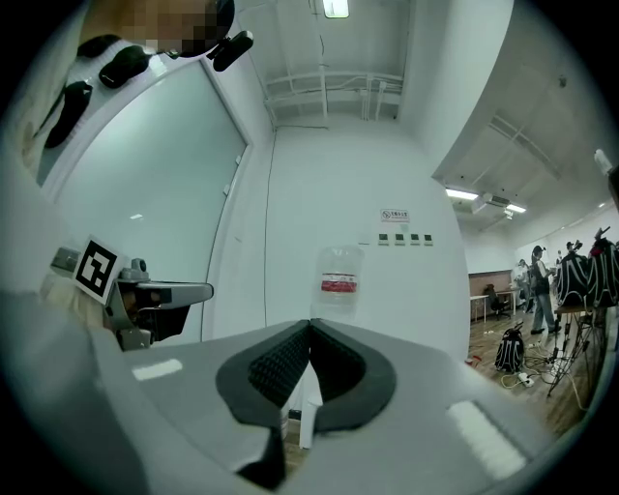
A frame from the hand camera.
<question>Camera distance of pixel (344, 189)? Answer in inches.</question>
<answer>Roughly 49.9 in.</answer>
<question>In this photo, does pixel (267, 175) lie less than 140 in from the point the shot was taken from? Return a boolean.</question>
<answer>True</answer>
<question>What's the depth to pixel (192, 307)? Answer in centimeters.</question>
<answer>Roughly 72.2 cm.</answer>
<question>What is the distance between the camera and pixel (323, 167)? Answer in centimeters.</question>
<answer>Roughly 138.2 cm.</answer>
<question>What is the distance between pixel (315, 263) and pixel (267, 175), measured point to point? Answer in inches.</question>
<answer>Roughly 41.9 in.</answer>
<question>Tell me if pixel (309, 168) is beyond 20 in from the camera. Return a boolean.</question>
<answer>True</answer>
